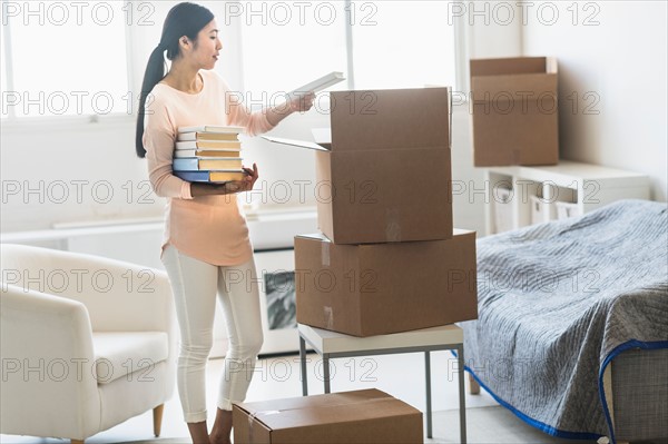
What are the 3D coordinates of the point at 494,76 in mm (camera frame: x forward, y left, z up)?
(8049, -770, 698)

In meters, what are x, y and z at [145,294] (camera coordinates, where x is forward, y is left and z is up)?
(6.22, 0.70, -0.27)

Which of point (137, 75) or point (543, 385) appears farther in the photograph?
point (137, 75)

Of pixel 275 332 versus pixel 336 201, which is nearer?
pixel 336 201

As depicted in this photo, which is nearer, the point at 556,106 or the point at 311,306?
the point at 311,306

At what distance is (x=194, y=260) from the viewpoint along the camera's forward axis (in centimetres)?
504

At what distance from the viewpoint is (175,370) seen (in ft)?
21.1

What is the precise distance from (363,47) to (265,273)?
1.50 meters

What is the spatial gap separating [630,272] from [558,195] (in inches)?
73.5

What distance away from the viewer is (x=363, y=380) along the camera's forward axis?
7.21m

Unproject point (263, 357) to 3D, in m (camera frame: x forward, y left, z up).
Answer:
(8.03, 0.34, -0.65)

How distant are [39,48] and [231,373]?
3438 millimetres

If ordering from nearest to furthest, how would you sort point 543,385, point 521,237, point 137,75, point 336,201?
point 336,201, point 543,385, point 521,237, point 137,75

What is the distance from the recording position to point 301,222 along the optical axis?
815cm

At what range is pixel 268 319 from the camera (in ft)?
26.2

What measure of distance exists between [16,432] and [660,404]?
6.98 ft

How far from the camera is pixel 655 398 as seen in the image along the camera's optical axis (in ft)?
16.3

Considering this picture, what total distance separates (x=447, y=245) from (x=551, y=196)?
10.1 ft

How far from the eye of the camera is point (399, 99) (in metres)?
4.51

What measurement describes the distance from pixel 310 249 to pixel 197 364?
0.55 m

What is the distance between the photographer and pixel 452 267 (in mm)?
4725

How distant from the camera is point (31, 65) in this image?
8173 mm

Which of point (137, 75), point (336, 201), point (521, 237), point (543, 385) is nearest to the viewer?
point (336, 201)
